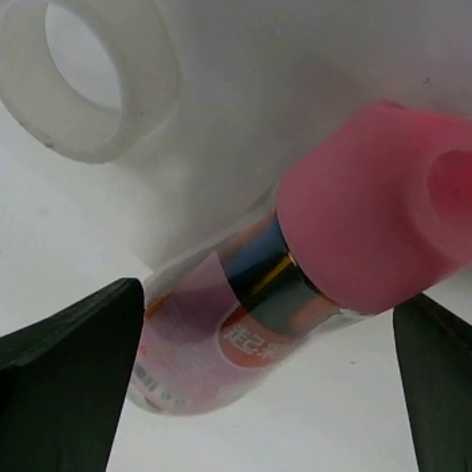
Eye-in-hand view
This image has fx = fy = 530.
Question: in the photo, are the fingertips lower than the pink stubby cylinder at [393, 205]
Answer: yes

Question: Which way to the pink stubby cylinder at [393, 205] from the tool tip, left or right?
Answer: right

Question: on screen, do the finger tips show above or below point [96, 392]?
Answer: above

